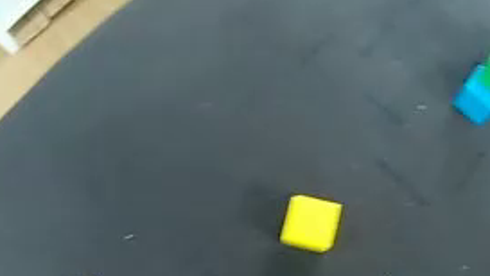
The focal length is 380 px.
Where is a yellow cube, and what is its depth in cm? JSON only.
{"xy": [313, 219], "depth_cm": 23.7}
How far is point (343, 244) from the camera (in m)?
0.256
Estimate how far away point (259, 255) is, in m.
0.263
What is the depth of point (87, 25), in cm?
132.6
